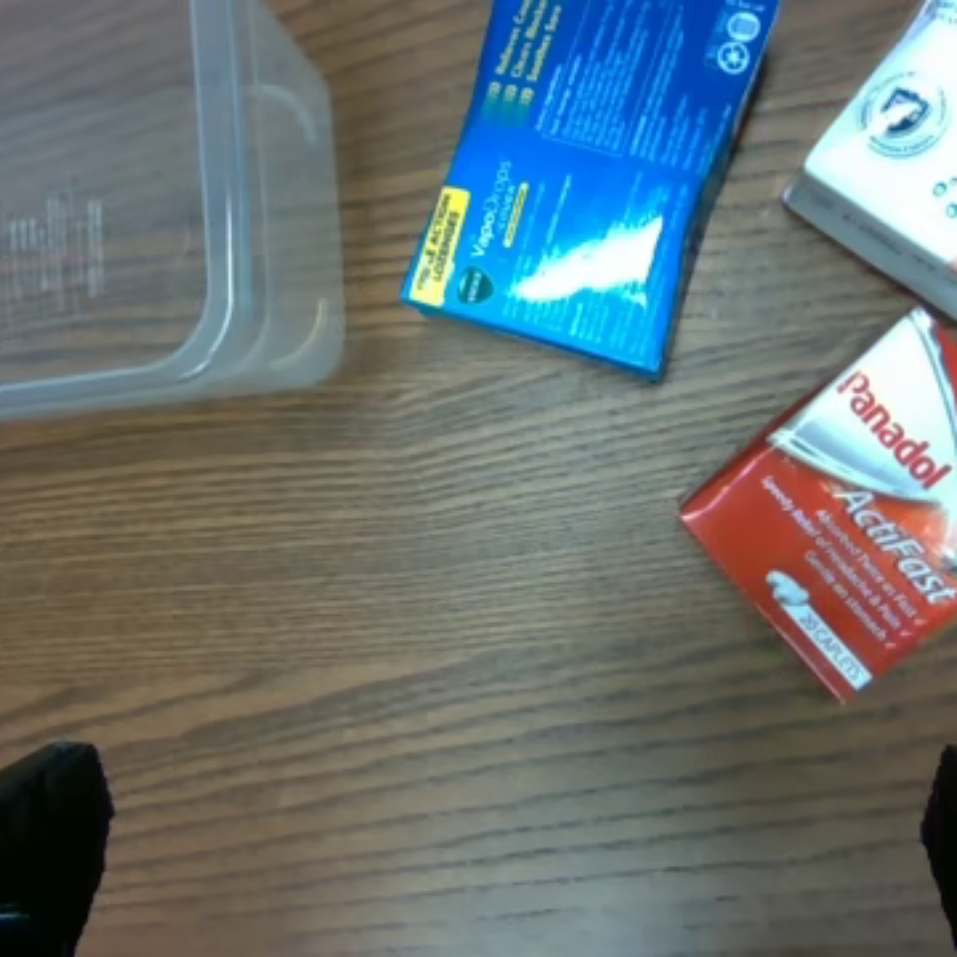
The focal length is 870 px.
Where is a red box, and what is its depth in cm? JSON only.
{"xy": [899, 490], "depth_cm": 23.4}
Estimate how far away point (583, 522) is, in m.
0.281
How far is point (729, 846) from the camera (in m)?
0.273
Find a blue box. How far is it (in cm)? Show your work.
Location: (615, 78)
Opposite edges: (468, 114), (713, 192)
Apparent span = √((713 - 468)² + (192 - 114)²) = 257 px
Physical span ≈ 7.5 cm
Distance from the camera = focal length × physical span / apparent span = 870 × 7.5 / 257 = 25.4 cm
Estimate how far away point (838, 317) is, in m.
0.265
